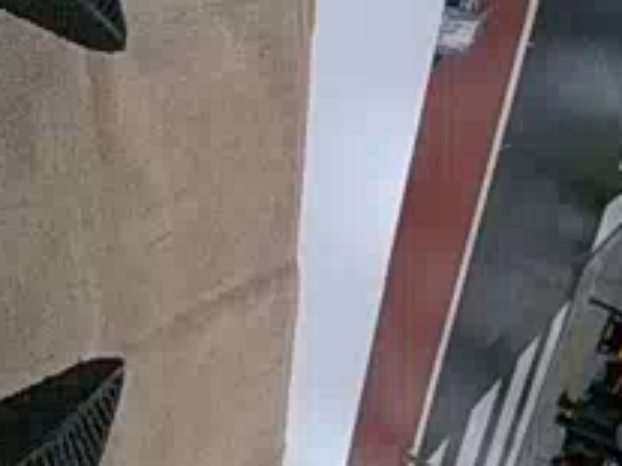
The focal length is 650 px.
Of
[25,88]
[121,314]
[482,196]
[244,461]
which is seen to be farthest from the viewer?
[482,196]

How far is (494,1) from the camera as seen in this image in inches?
98.03

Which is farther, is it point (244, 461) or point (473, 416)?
point (473, 416)

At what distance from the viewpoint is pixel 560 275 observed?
5.358 metres

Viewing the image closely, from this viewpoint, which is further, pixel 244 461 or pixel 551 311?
pixel 551 311

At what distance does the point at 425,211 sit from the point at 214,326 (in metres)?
2.337

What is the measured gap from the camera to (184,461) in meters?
0.459

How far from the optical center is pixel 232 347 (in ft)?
1.493

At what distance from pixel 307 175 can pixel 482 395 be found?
176.22 inches

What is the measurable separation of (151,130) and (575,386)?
840.4 cm

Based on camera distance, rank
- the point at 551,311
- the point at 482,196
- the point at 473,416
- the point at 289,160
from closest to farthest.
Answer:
the point at 289,160 → the point at 482,196 → the point at 473,416 → the point at 551,311

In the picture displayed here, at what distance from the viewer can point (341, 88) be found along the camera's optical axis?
44.1 cm

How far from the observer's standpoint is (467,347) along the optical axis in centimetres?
384.5

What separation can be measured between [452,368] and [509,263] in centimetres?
74.7

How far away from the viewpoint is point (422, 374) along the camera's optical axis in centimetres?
337.6

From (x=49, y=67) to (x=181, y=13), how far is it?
0.232ft

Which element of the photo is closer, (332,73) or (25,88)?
(25,88)

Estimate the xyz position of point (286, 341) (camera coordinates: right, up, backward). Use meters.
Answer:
(-0.017, -0.082, -0.507)

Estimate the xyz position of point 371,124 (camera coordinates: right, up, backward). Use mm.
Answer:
(46, 82, -488)

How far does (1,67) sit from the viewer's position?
0.259 metres

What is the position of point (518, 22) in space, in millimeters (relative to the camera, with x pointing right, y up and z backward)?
(910, 924, -2739)

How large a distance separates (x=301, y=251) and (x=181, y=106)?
0.565 feet

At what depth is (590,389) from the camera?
831.2 centimetres
